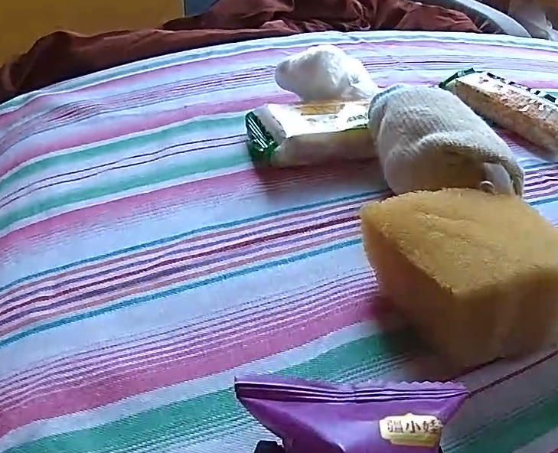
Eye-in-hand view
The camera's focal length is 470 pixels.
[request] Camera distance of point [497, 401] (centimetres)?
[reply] 12.9 cm
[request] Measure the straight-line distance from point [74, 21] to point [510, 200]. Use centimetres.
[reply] 85.1 cm
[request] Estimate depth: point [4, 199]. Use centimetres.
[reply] 23.2 cm
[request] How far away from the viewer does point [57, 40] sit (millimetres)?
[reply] 376 mm
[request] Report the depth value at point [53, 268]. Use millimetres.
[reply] 182 mm
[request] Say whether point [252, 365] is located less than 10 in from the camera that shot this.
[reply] yep
